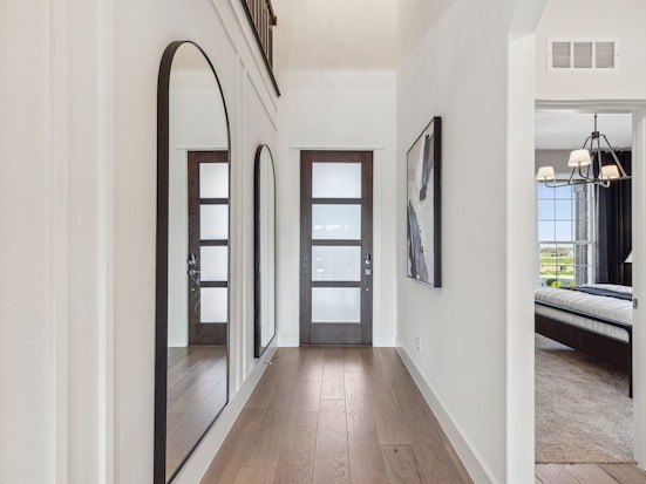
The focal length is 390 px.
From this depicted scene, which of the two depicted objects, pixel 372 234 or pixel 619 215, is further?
pixel 619 215

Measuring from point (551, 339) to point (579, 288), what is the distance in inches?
42.9

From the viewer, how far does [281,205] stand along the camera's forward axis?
448 cm

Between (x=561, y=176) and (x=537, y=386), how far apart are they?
525 cm

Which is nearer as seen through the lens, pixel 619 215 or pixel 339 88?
pixel 339 88

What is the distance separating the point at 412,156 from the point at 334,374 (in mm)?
2049

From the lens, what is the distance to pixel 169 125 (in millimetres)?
1453

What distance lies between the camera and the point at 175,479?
1589 millimetres

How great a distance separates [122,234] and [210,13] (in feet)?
4.76

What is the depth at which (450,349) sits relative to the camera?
2.33 meters

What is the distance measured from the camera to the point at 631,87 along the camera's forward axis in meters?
2.00

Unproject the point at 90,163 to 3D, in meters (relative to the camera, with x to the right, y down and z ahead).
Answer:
(-0.60, -0.20, 1.02)

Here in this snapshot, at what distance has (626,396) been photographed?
117 inches

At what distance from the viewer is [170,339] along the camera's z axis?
1516mm

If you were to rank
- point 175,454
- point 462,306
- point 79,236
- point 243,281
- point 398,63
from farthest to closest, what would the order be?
point 398,63
point 243,281
point 462,306
point 175,454
point 79,236

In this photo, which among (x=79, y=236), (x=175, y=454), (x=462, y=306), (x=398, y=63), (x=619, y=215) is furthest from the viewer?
(x=619, y=215)

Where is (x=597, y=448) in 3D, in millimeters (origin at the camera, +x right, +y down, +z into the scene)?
(1609, 1209, 2224)

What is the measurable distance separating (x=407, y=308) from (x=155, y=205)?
284cm

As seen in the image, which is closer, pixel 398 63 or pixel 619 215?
pixel 398 63

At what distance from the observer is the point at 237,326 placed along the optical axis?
8.37 feet

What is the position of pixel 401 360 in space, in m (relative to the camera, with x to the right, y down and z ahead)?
(0.79, 1.19, 3.87)

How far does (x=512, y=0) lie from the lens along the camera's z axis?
1512 millimetres

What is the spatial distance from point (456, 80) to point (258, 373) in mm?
2677
